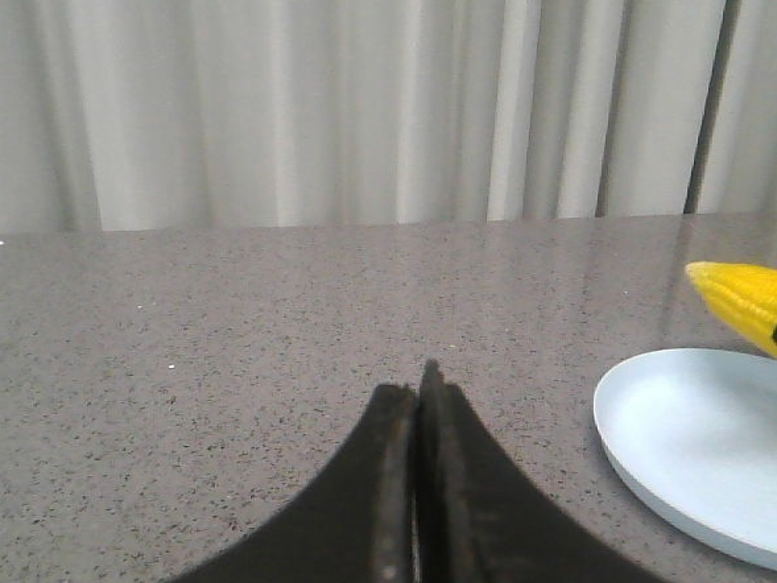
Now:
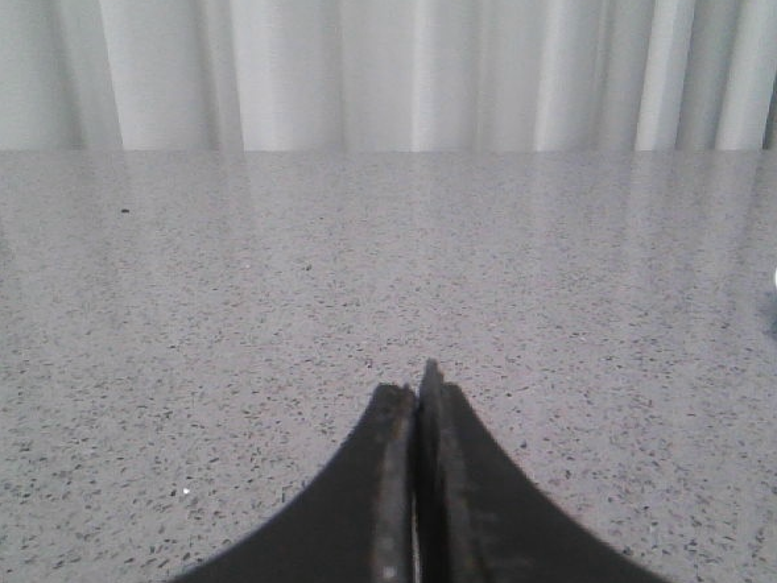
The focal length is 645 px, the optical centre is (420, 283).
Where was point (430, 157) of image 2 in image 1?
[297, 234]
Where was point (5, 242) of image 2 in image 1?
out of view
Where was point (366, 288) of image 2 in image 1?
[231, 423]
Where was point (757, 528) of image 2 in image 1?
out of view
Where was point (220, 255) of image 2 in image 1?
[81, 387]
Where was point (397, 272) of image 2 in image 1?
[262, 398]
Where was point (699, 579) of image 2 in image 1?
out of view
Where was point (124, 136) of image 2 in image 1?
out of view
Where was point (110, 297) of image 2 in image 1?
out of view
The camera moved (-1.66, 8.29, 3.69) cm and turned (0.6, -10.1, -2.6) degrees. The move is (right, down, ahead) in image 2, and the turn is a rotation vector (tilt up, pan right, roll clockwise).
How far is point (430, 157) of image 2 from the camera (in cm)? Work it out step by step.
Match in image 1: (297, 234)
Lens distortion: small
Without the rotation = (297, 234) rotated by (-0.6, 10.1, 2.6) degrees = (414, 239)
Shift in y = 239 − 157 = 82 px
Pixels from centre = 239 − 283 = -44 px
Depth = (focal length × move down − pixels from centre × move ahead) / shift = (645 × 8.29 − (-44) × 3.69) / 82 = (5347.05 − (-162.36)) / 82 = 5509.41 / 82 = 67.2 cm
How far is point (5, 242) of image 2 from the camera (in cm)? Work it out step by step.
Match in image 1: out of view, so can't triangulate
Estimated depth ≈ 44.5 cm
